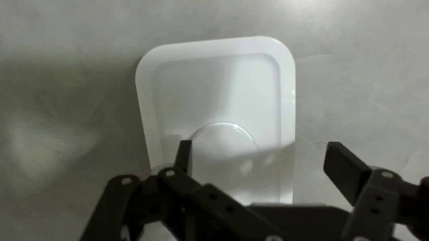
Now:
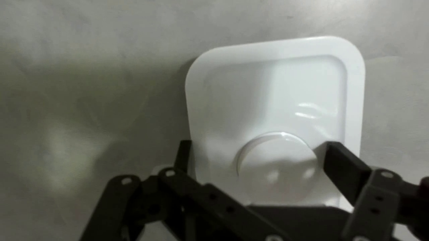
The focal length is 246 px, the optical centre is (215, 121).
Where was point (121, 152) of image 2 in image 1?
[81, 144]
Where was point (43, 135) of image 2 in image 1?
[0, 128]
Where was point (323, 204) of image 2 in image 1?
[267, 185]
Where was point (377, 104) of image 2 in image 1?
[314, 97]
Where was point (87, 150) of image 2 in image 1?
[47, 142]
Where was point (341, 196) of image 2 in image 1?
[281, 178]
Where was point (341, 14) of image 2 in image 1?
[279, 16]
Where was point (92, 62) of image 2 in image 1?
[48, 57]
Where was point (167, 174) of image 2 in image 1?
on the gripper
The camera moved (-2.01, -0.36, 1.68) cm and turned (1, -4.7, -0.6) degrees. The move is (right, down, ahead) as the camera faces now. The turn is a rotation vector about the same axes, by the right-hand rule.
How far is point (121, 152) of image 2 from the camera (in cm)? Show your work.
Match in image 1: (81, 144)
Lens distortion: small
Corrected for the turn = (81, 144) rotated by (-1, 4.7, 0.6) degrees = (106, 146)
Shift in x = 106 - 121 = -15 px
Pixels from centre = 106 - 215 = -109 px
Depth = (focal length * move right - pixels from centre * move ahead) / shift = (246 * (-2.01) - (-109) * 1.68) / (-15) = (-494.46 - (-183.12)) / (-15) = -311.34 / (-15) = 20.8 cm
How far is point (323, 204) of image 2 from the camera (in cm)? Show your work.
Match in image 1: (267, 185)
Lens distortion: small
Corrected for the turn = (267, 185) rotated by (-1, 4.7, 0.6) degrees = (288, 192)
Shift in x = 288 - 323 = -35 px
Pixels from centre = 288 - 215 = 73 px
Depth = (focal length * move right - pixels from centre * move ahead) / shift = (246 * (-2.01) - 73 * 1.68) / (-35) = (-494.46 - 122.64) / (-35) = -617.1 / (-35) = 17.6 cm
